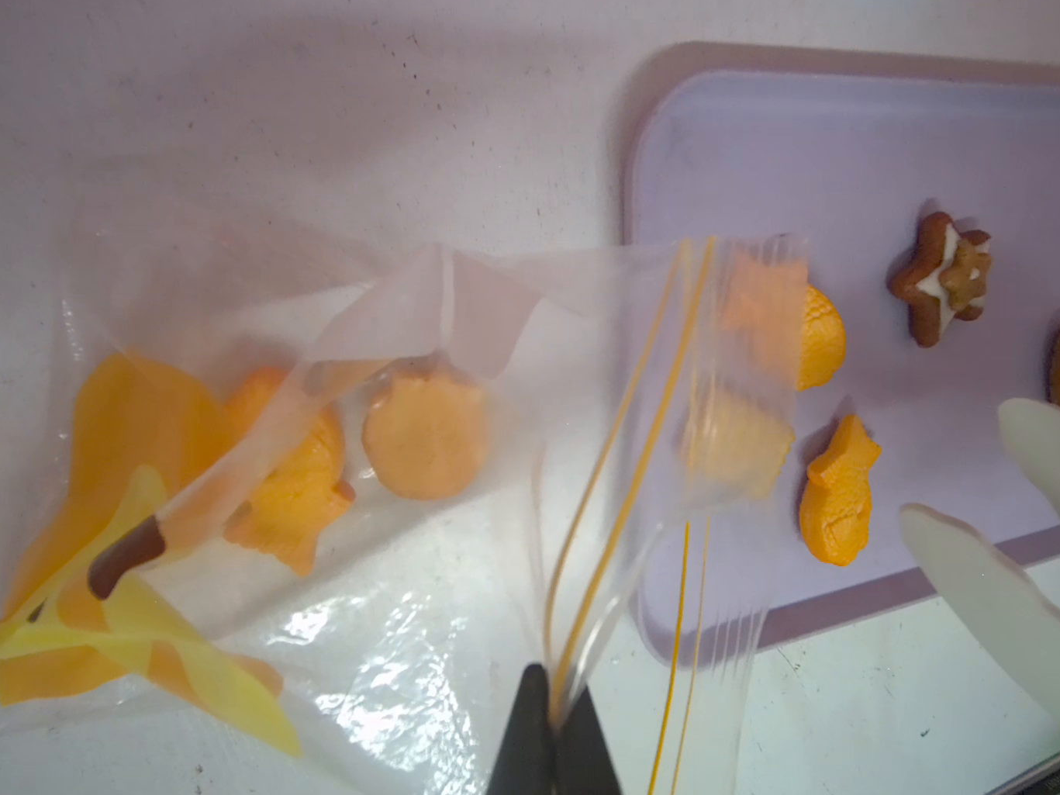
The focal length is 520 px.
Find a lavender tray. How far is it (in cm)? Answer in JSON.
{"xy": [820, 157], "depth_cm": 20.9}
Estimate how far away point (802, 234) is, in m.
0.214
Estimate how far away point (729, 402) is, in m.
0.217
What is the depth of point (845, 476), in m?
0.233
